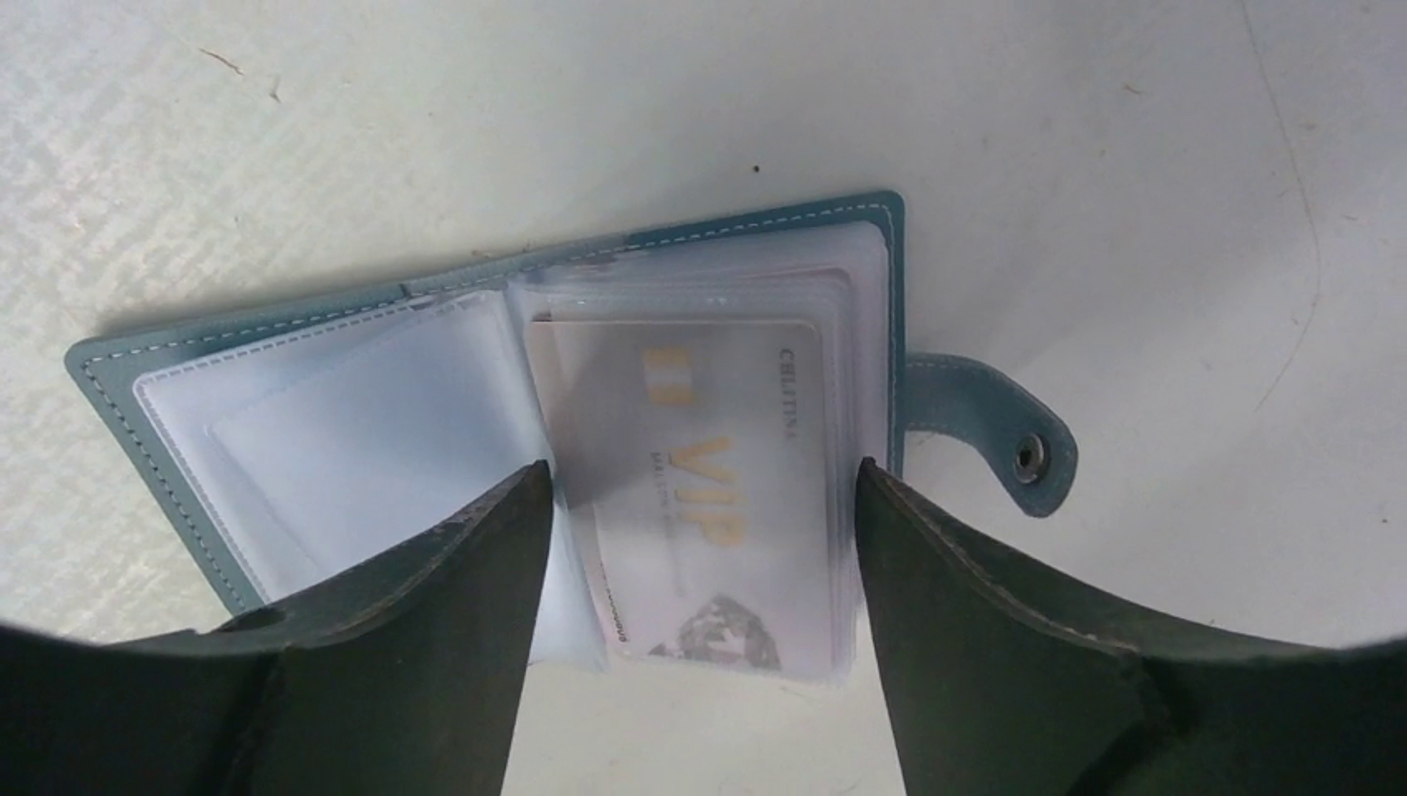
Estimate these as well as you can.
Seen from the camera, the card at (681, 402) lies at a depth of 12.9 centimetres.
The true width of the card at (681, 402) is 5.2 centimetres.
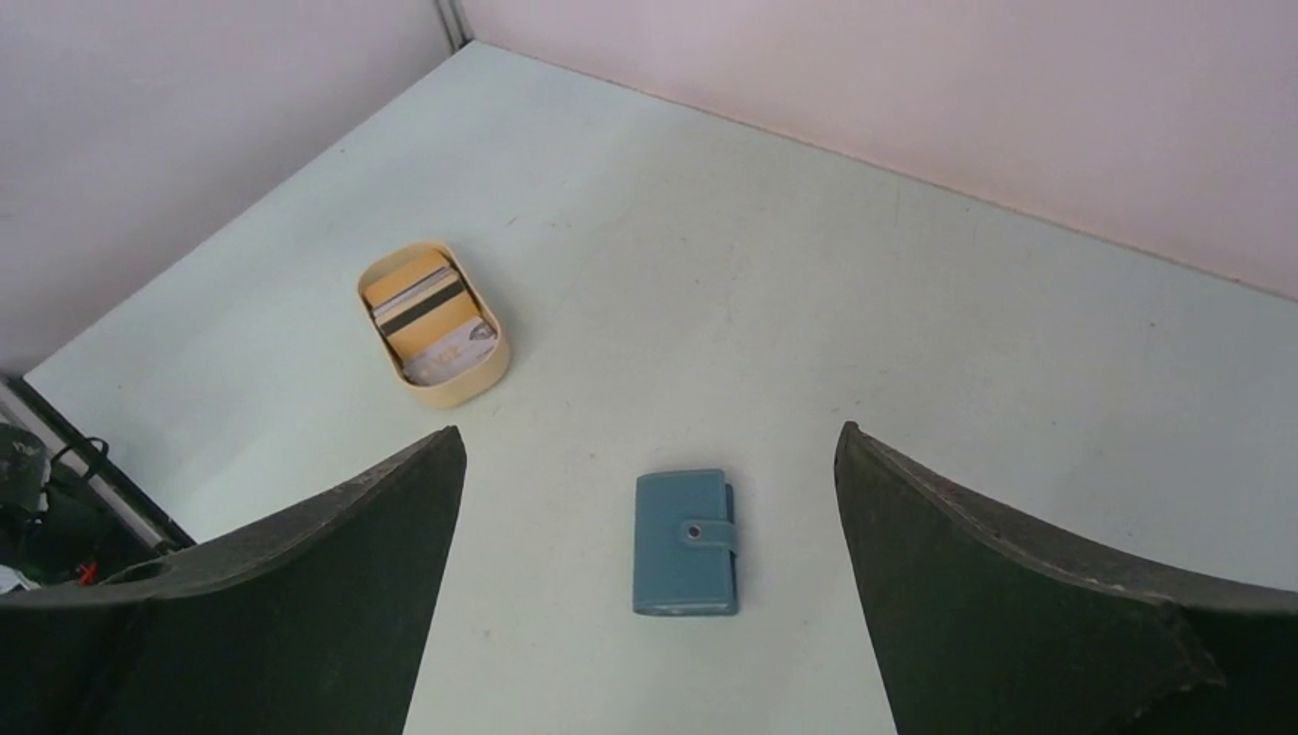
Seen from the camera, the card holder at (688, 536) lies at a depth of 48.7 centimetres.
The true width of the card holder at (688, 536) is 7.6 centimetres.
